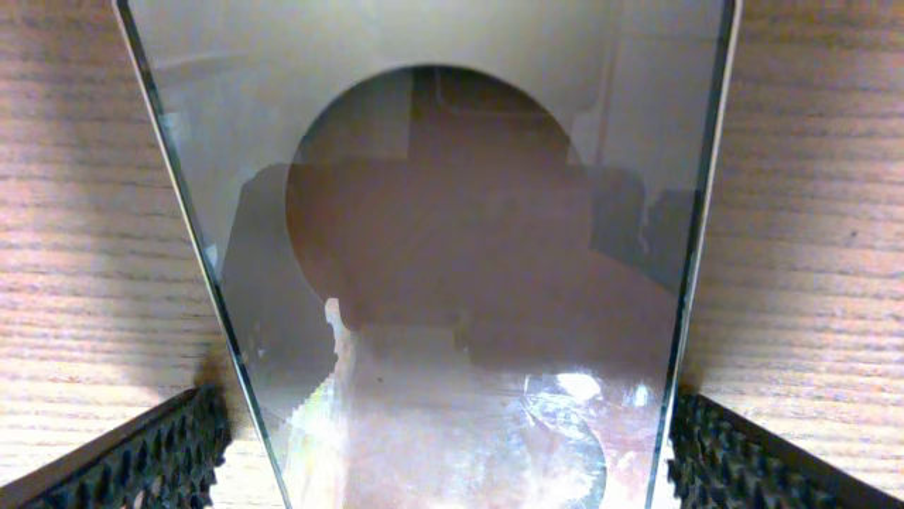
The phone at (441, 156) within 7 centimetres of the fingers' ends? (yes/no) yes
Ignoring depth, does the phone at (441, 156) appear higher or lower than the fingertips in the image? higher
